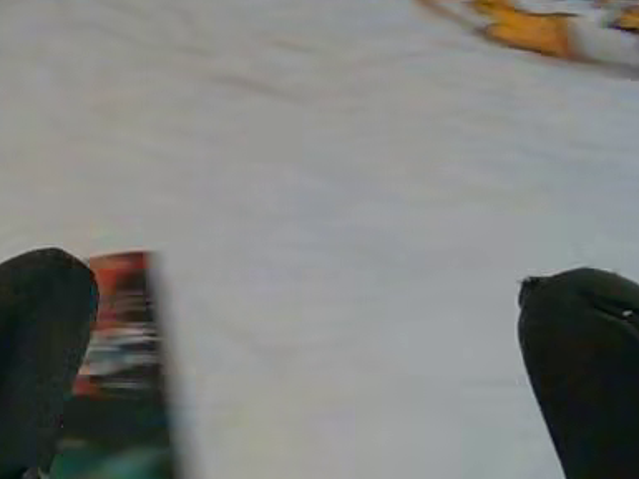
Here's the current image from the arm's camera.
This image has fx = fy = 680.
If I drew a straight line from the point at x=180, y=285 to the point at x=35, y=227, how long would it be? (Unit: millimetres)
The distance separating the point at x=180, y=285 and the point at x=35, y=227 is roughly 136 mm.
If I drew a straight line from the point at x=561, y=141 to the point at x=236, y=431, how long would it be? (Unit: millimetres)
The distance separating the point at x=561, y=141 and the point at x=236, y=431 is roughly 388 mm.
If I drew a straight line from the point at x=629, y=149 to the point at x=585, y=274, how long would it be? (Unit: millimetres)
The distance separating the point at x=629, y=149 and the point at x=585, y=274 is roughly 529 mm.
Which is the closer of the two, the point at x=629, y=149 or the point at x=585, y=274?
Between the point at x=629, y=149 and the point at x=585, y=274, the one more in the foreground is the point at x=585, y=274.
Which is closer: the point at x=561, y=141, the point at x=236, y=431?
Weighing the point at x=561, y=141 against the point at x=236, y=431 for camera distance, the nearer is the point at x=236, y=431.
